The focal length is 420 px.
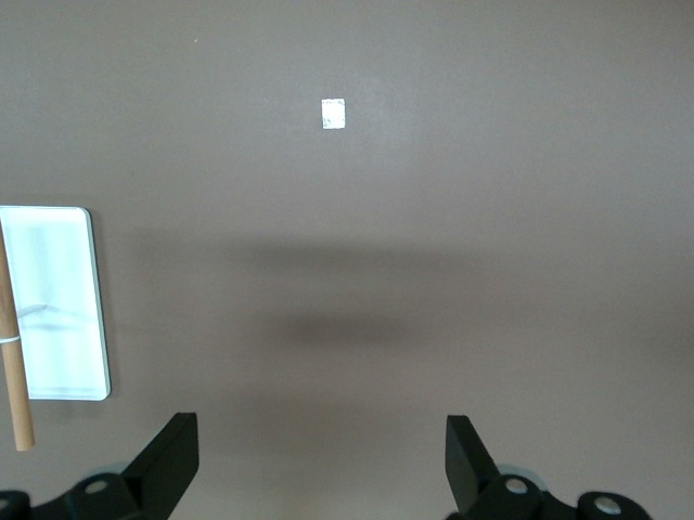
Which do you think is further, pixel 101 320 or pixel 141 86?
pixel 101 320

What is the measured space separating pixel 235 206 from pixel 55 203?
0.679 ft

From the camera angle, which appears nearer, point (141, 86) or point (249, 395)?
point (141, 86)

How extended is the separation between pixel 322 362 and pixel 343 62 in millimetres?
343

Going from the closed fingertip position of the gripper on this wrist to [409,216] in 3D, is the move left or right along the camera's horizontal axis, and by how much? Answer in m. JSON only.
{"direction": "right", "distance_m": 0.077}

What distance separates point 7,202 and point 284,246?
32.1 cm

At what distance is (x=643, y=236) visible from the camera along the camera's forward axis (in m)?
0.48

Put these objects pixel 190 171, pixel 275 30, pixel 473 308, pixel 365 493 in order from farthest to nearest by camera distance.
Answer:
pixel 365 493 → pixel 473 308 → pixel 190 171 → pixel 275 30

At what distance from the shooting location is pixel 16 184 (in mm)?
471

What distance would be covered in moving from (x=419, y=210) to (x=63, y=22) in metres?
0.42

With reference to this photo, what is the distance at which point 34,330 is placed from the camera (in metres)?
0.50

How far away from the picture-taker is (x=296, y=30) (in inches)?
17.07

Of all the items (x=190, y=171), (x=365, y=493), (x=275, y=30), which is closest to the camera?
(x=275, y=30)

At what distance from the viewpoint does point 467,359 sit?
513 millimetres

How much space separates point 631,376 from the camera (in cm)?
51.6

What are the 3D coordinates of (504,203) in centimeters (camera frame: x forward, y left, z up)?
(47.1, -17.3, 6.9)

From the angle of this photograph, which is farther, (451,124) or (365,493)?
(365,493)

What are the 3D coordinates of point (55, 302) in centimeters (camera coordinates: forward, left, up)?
(49.6, 35.1, -4.5)

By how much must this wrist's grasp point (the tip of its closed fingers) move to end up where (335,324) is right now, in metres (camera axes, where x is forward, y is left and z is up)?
(0.340, 0.007, -0.009)

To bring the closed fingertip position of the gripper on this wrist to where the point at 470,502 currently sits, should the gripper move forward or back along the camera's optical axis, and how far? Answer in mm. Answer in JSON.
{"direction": "back", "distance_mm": 48}

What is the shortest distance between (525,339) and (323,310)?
0.808 ft

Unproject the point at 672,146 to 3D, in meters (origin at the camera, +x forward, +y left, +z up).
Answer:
(0.455, -0.352, 0.129)

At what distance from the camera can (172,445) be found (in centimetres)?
12.9

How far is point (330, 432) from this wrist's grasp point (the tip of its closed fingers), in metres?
0.40

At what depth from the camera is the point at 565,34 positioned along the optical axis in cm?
43.2

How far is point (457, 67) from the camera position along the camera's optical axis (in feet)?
1.44

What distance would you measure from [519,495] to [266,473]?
20.70 inches
